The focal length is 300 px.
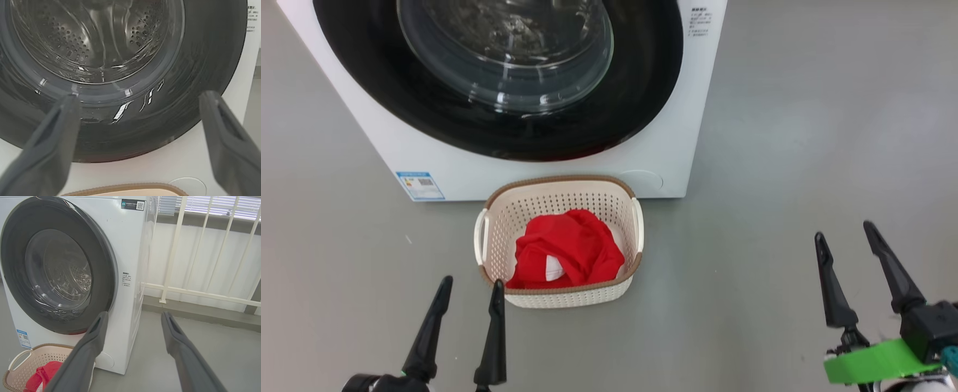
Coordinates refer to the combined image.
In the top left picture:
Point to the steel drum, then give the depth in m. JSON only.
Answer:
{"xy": [51, 31], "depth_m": 0.541}

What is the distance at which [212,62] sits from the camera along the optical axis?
1.623 feet

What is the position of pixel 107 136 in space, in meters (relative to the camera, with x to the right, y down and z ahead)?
(-0.041, 0.070, 0.554)

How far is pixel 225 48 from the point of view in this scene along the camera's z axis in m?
0.479

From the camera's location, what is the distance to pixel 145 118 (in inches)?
21.61

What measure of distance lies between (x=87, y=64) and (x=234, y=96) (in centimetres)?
28.8

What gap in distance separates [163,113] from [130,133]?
0.070 metres

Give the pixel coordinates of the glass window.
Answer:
[88,6]

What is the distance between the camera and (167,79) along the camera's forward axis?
0.540 m

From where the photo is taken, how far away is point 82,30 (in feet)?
1.775

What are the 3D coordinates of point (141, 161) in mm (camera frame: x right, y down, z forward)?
(24, 131, 634)

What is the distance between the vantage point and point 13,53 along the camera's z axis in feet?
1.738

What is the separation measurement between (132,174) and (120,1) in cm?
35.4

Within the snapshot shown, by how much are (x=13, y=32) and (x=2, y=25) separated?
0.86 inches

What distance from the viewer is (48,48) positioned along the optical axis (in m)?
0.552

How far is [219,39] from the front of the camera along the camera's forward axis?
0.475 meters
